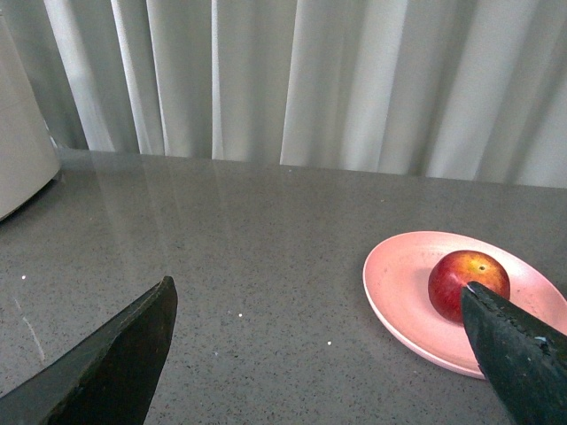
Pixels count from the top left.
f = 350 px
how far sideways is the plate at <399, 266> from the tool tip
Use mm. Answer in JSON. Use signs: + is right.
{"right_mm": 147}

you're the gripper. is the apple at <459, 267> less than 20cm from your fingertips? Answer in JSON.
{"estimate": false}

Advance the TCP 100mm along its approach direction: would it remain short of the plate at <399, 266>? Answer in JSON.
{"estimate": true}

